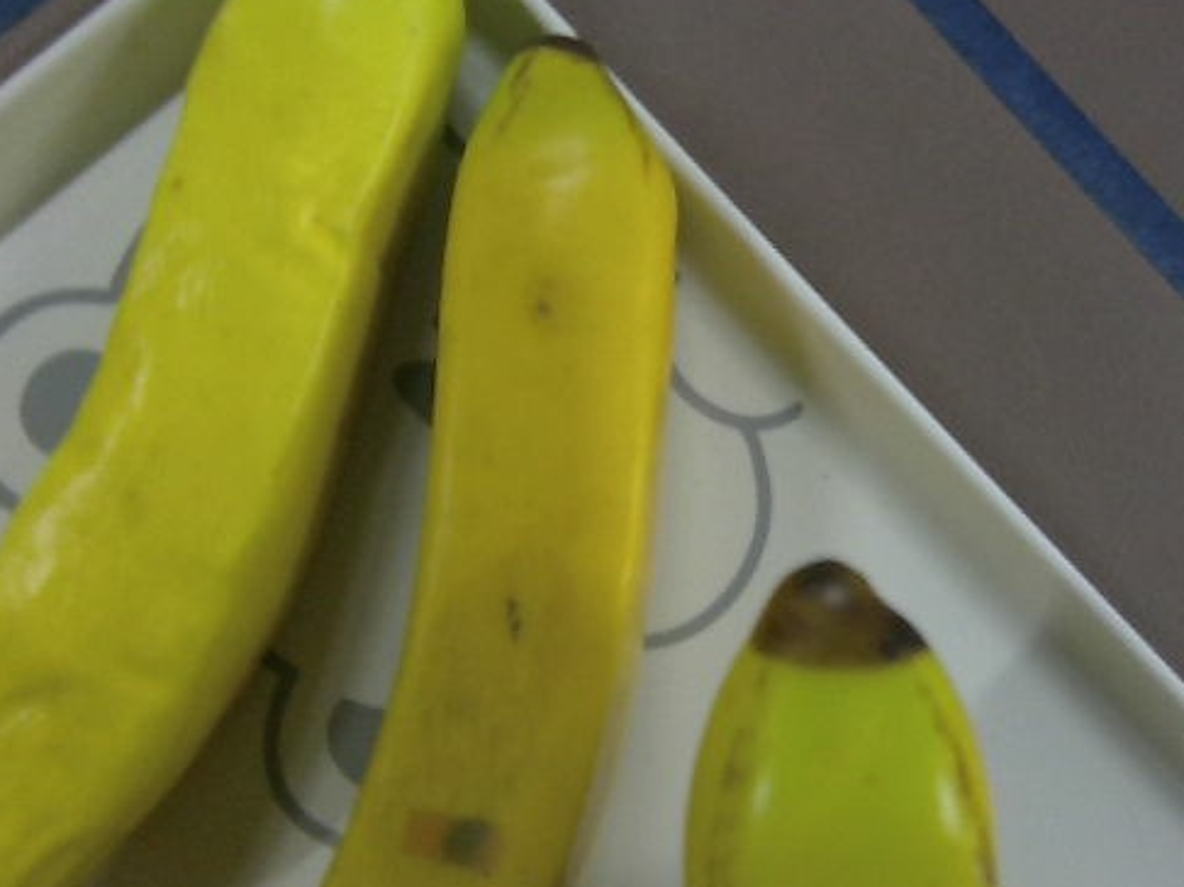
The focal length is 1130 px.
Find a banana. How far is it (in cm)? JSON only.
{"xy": [118, 615], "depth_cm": 13.9}
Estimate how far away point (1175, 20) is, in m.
0.202
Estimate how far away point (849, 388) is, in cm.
18.3
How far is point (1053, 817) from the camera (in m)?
0.181
